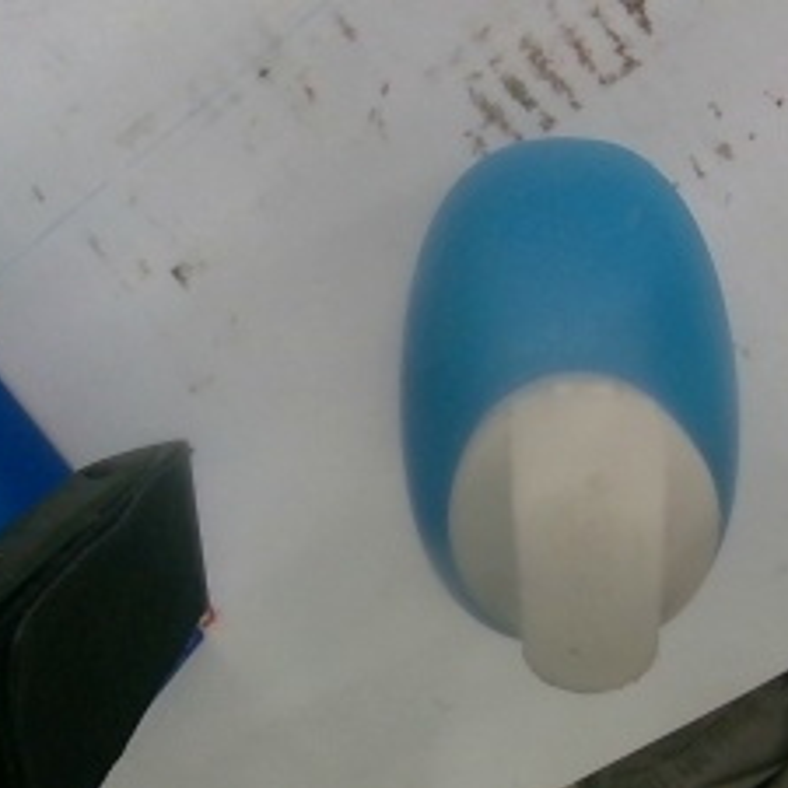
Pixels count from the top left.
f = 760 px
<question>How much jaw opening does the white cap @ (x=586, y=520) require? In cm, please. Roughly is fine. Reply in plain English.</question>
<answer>Width-wise, the white cap @ (x=586, y=520) comes in at 3 cm.</answer>
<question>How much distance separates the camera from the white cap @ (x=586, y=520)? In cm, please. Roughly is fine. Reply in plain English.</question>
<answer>From the viewpoint of this photo, the white cap @ (x=586, y=520) is 8 cm away.</answer>
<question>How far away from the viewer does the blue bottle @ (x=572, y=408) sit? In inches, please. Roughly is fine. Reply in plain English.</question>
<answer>Along the camera's viewing axis, the blue bottle @ (x=572, y=408) is 4 in out.</answer>
